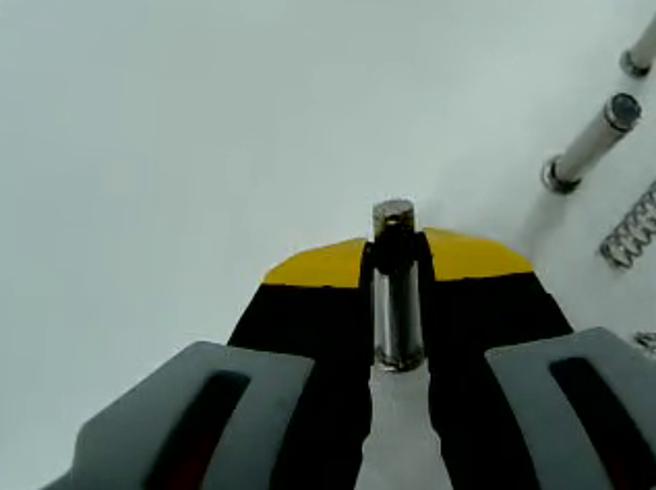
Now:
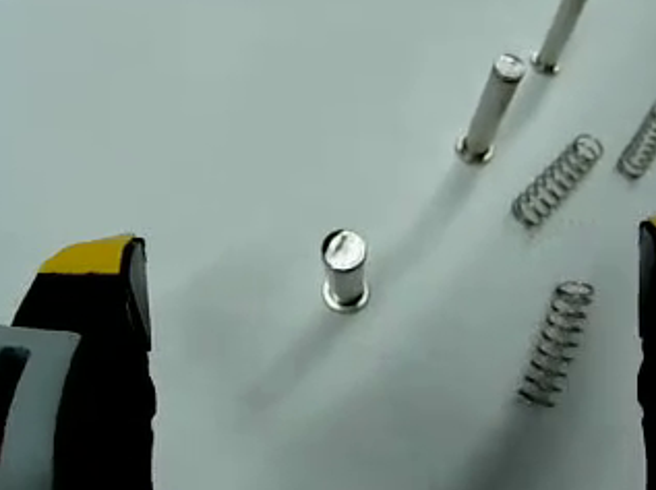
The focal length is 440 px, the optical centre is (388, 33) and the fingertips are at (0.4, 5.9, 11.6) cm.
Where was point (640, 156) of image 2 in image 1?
out of view
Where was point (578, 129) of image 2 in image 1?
out of view
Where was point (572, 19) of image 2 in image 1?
out of view
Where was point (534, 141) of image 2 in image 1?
[624, 164]
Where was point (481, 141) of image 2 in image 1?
[572, 171]
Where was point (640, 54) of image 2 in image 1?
out of view
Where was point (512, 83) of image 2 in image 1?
[622, 131]
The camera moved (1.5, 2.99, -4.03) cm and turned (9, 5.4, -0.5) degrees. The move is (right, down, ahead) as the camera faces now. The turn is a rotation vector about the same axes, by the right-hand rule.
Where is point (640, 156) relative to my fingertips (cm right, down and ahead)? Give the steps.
In image 1: out of view, so can't triangulate
Estimated depth ≈ 18.9 cm
Right of the camera ≈ 12.7 cm
Down from the camera ≈ 6.2 cm
Offset = (right, down, depth) - fingertips = (12.7, 6.2, 18.9) - (0.4, 5.9, 11.6) = (12.3, 0.3, 7.3) cm
Between the fingers? no
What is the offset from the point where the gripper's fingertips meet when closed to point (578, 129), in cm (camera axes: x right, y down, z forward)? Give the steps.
In image 1: out of view, so can't triangulate
Estimated depth ≈ 20.9 cm
Right of the camera ≈ 9.8 cm
Down from the camera ≈ 4.9 cm
Offset = (right, down, depth) - fingertips = (9.8, 4.9, 20.9) - (0.4, 5.9, 11.6) = (9.4, -1.0, 9.3) cm
Between the fingers? no
